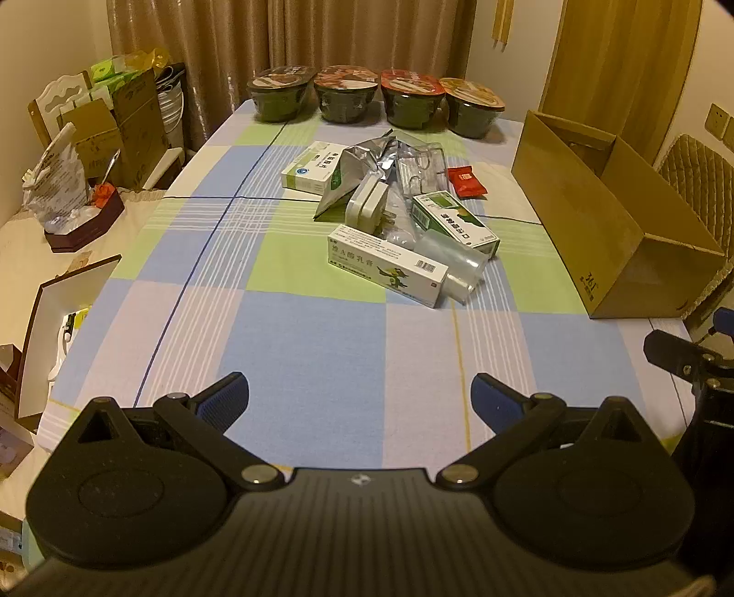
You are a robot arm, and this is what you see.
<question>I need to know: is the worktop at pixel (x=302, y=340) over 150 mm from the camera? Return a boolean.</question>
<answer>True</answer>
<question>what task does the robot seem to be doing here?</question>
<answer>It looks like it's about to pick up or sort the pile of small packages on the table.</answer>
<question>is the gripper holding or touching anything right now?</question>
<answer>No, nothing</answer>
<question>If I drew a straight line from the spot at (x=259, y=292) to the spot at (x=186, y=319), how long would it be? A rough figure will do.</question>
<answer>83 mm.</answer>
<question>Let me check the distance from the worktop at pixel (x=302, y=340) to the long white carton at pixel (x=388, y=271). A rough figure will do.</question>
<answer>109 mm.</answer>
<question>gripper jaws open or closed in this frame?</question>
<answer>Open</answer>
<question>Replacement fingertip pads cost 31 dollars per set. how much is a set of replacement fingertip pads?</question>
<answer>A set costs 31 dollars.</answer>
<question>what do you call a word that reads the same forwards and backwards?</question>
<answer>A palindrome</answer>
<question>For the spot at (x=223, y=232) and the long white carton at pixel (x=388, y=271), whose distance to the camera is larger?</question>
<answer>The spot at (x=223, y=232).</answer>
